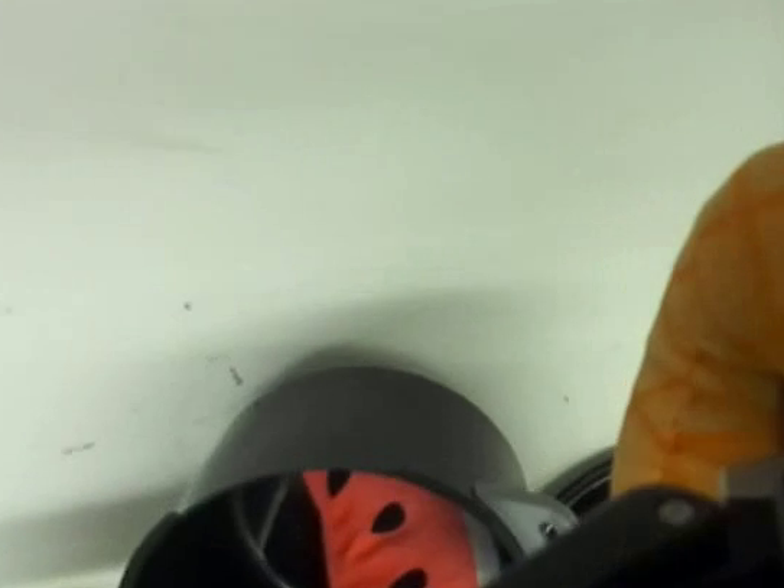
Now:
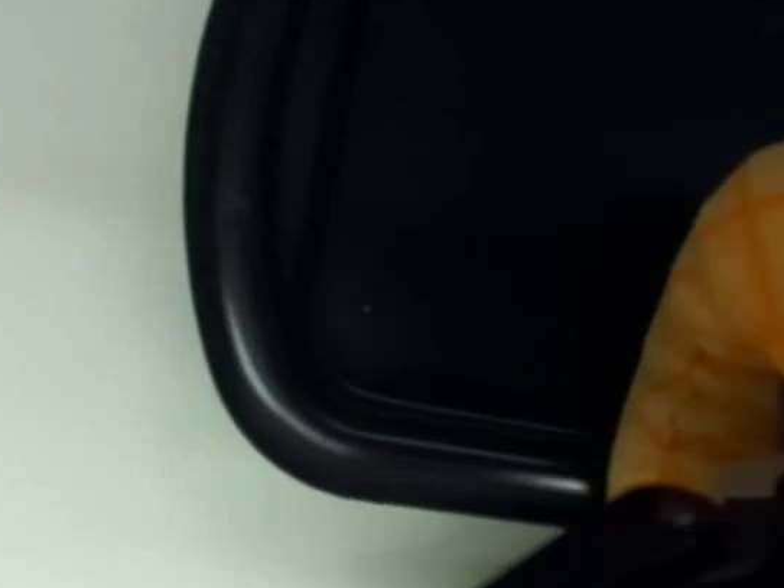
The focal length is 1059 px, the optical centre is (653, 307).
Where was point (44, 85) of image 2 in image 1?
out of view
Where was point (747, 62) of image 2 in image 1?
out of view
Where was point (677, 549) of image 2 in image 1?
on the gripper
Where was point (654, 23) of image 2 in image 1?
out of view
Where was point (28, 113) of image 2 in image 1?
out of view
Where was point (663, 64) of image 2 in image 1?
out of view
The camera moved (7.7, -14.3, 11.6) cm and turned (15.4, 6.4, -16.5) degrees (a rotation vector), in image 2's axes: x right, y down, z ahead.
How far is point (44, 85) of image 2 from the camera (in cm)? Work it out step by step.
Match in image 1: out of view, so can't triangulate
Estimated depth ~ 22.0 cm
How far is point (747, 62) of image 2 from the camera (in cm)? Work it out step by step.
Match in image 1: out of view, so can't triangulate
Estimated depth ~ 24.5 cm
